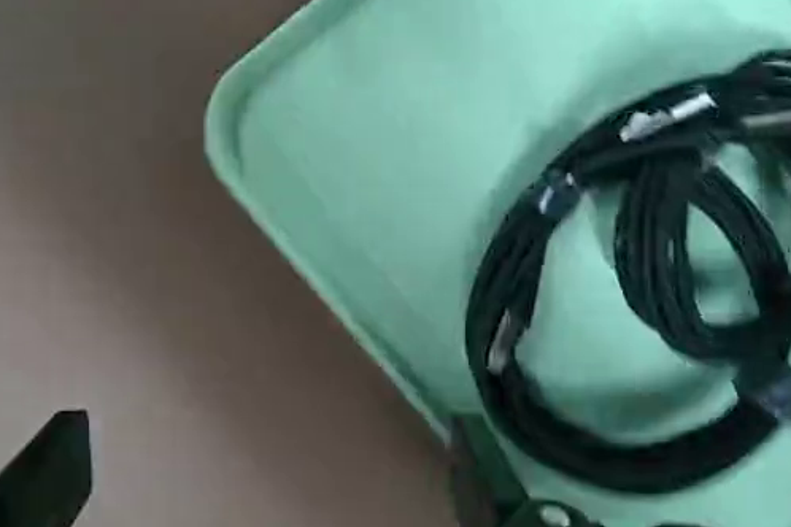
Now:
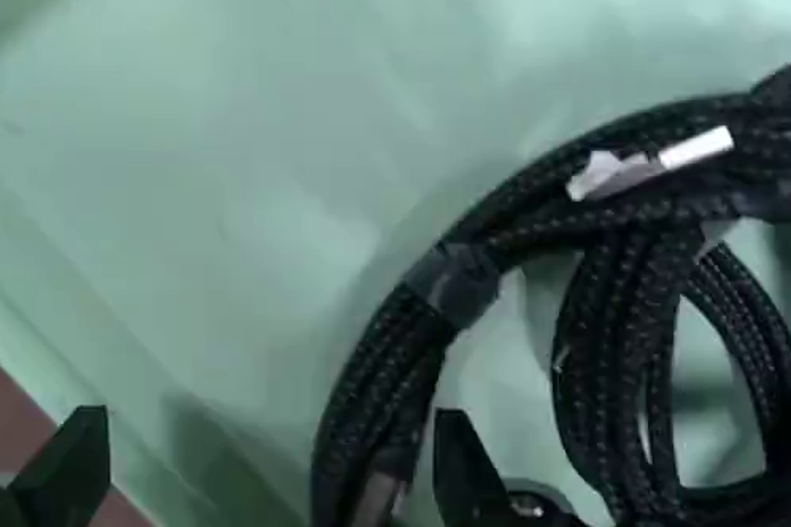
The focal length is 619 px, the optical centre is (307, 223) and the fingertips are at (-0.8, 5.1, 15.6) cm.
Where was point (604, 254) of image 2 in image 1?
[643, 174]
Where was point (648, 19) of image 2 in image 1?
[662, 28]
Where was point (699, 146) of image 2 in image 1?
[696, 107]
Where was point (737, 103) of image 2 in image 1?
[717, 82]
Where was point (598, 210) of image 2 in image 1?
[637, 146]
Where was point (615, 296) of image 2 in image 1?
[652, 199]
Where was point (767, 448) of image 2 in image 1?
[759, 302]
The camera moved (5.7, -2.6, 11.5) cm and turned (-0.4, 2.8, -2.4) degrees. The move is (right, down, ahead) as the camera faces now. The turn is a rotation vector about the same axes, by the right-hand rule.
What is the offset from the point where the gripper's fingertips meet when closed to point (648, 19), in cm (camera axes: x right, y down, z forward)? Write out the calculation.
Same point in image 1: (662, 28)
Lens distortion: small, but the shift is too small to rely on once the turn is undone
Depth ≈ 17.8 cm
Right of the camera = (x - centre x) × depth / focal length = (648 - 307) × 17.8 / 619 = 9.8 cm
Down from the camera = (y - centre y) × depth / focal length = (19 - 223) × 17.8 / 619 = -5.9 cm
From the fingertips = (right, down, depth) - fingertips = (9.8, -5.9, 17.8) - (-0.8, 5.1, 15.6) = (10.6, -11.0, 2.2) cm
Between the fingers? no
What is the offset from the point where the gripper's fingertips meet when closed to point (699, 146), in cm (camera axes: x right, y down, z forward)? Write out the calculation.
Same point in image 1: (696, 107)
Lens distortion: small, but the shift is too small to rely on once the turn is undone
Depth ≈ 14.2 cm
Right of the camera = (x - centre x) × depth / focal length = (699 - 307) × 14.2 / 619 = 9.0 cm
Down from the camera = (y - centre y) × depth / focal length = (146 - 223) × 14.2 / 619 = -1.8 cm
From the fingertips = (right, down, depth) - fingertips = (9.0, -1.8, 14.2) - (-0.8, 5.1, 15.6) = (9.8, -6.9, -1.4) cm
Between the fingers? no
